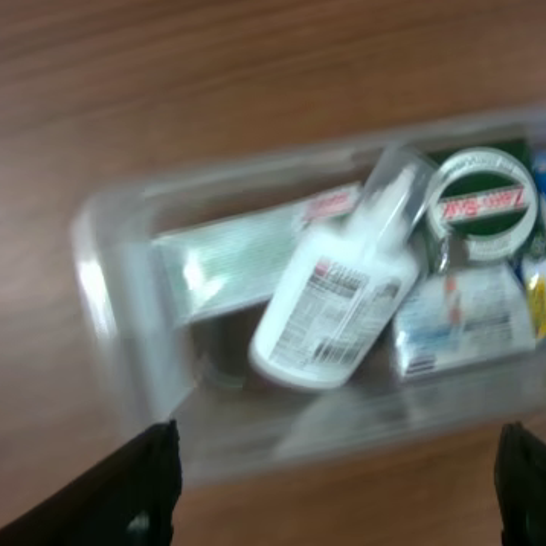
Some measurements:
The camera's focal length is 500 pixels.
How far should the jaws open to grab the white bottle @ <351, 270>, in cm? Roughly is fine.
6 cm.

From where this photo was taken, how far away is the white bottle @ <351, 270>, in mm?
264 mm.

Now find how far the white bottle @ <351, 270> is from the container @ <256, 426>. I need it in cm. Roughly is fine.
12 cm.

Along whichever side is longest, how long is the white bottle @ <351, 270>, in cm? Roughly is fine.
14 cm.

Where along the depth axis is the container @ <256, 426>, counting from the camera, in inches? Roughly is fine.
12 in.

